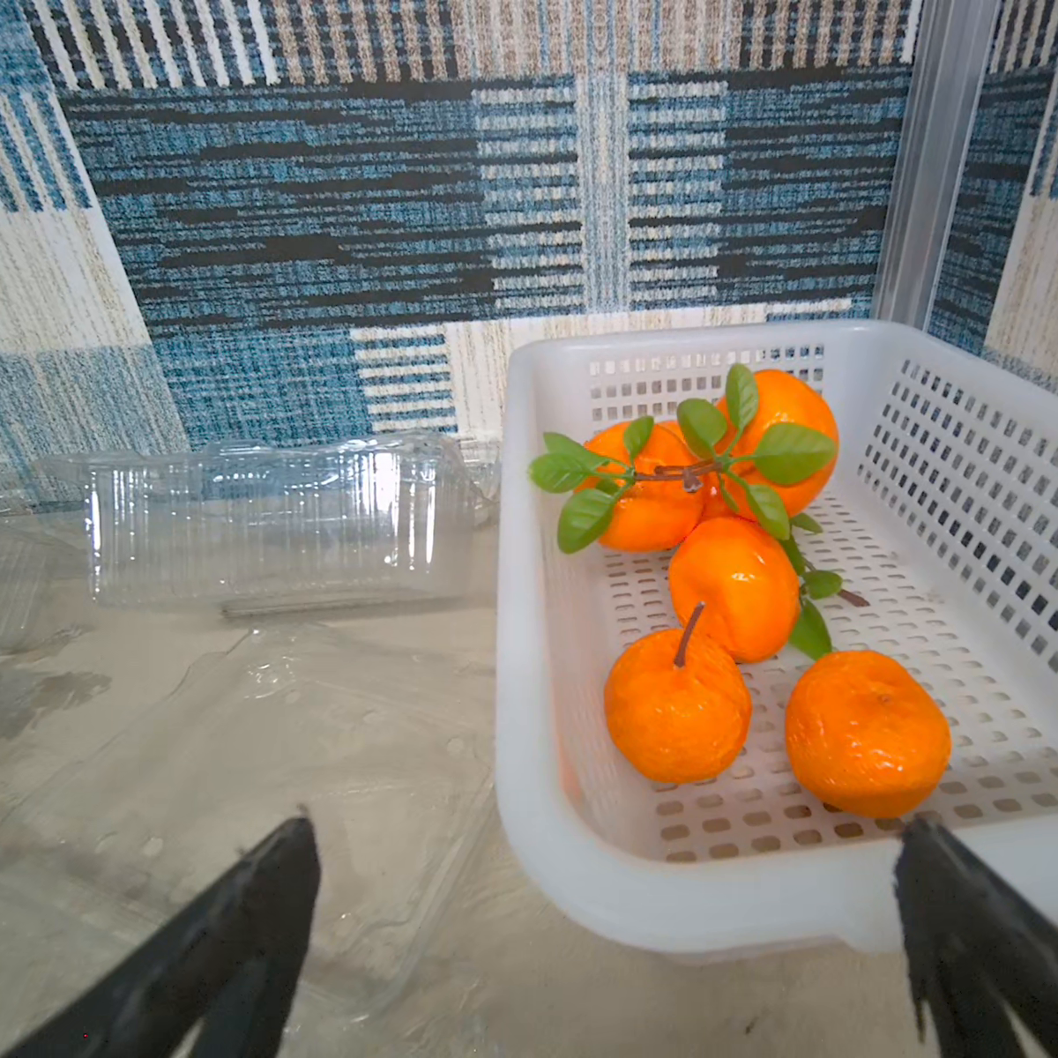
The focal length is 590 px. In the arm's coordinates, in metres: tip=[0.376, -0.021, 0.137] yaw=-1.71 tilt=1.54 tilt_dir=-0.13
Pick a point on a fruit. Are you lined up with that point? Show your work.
Fruit: pixel (868, 740)
Going straight down, the gripper lands at: (618, 942)
Gap right in the image ≈ 0.086 m
Gap up in the image ≈ 0.090 m
Image right, in the arm's axes = (cos(yaw), sin(yaw)) = (cos(-1.71), sin(-1.71)) = (-0.139, -0.990)
Image up, in the arm's axes = (-sin(yaw), cos(yaw)) = (0.990, -0.139)
Move = gap right × image right + gap up × image up = 0.086 × (-0.139, -0.990) + 0.090 × (0.990, -0.139) = (0.077, -0.098) m
New position = tip + move = (0.376, -0.021) + (0.077, -0.098) = (0.453, -0.119) m
Length of the move = √(0.077² + (-0.098)²) = 0.125 m
Lined up (within 0.02 m)? 0.125 ≥ 0.02, so no
